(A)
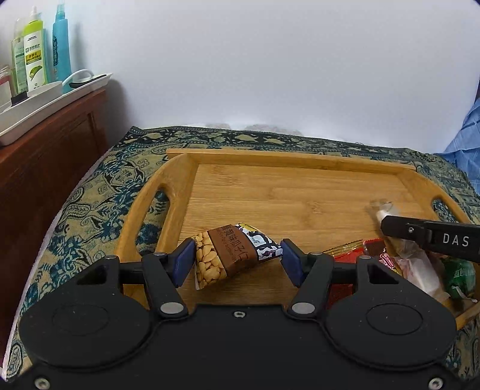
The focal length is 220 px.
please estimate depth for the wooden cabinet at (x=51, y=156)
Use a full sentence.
The wooden cabinet at (x=51, y=156) has a depth from the camera of 22.7 centimeters.

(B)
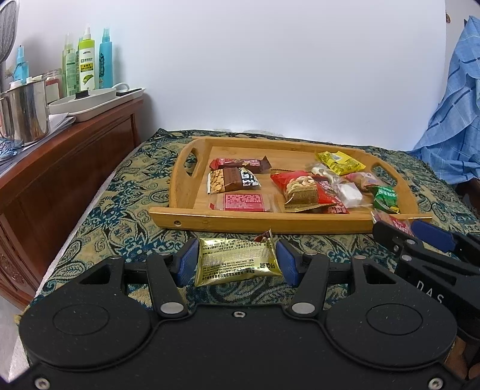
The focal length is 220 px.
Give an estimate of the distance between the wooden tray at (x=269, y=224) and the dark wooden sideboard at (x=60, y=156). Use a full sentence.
As the crow flies, the wooden tray at (x=269, y=224) to the dark wooden sideboard at (x=60, y=156) is 29.6 centimeters.

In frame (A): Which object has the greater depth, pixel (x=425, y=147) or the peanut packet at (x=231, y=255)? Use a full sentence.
When pixel (x=425, y=147) and the peanut packet at (x=231, y=255) are compared by camera distance, the farther is pixel (x=425, y=147).

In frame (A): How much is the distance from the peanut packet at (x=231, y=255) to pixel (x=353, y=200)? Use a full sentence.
A string stretched from the peanut packet at (x=231, y=255) to pixel (x=353, y=200) would measure 16.9 centimeters.

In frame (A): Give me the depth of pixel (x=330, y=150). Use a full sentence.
Pixel (x=330, y=150) is at a depth of 35.9 centimeters.

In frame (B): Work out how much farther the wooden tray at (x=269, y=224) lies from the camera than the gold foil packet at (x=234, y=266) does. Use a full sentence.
Compared with the gold foil packet at (x=234, y=266), the wooden tray at (x=269, y=224) is farther from the lens by 9.0 centimeters.

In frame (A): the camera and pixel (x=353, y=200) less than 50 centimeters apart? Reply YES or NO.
YES

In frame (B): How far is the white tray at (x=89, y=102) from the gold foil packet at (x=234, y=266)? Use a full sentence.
The direct distance between the white tray at (x=89, y=102) and the gold foil packet at (x=234, y=266) works out to 40.0 centimeters.

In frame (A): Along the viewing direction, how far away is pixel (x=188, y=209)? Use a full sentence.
Pixel (x=188, y=209) sits 21.3 centimeters from the camera.

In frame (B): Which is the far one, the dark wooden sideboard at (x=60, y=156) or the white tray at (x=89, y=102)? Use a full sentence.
Of the dark wooden sideboard at (x=60, y=156) and the white tray at (x=89, y=102), the camera is farther from the white tray.

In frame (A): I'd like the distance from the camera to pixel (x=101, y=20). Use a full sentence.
Relative to the camera, pixel (x=101, y=20) sits at a depth of 29.9 centimeters.

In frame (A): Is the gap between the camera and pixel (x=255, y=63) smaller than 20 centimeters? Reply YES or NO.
NO

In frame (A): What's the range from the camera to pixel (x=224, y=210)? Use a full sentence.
The z-distance from the camera to pixel (x=224, y=210) is 21.4 centimeters.

